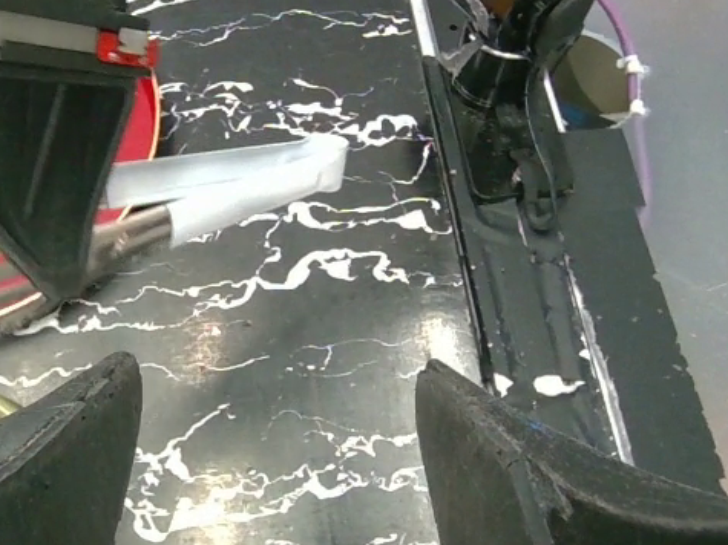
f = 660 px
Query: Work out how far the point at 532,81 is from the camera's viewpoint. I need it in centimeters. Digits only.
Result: 45.7
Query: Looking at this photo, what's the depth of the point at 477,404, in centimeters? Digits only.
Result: 11.2
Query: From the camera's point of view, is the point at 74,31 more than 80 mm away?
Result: yes
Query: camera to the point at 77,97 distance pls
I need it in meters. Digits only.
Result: 0.186
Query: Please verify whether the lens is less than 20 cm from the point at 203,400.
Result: no
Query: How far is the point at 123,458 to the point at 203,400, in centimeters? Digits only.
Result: 28.1
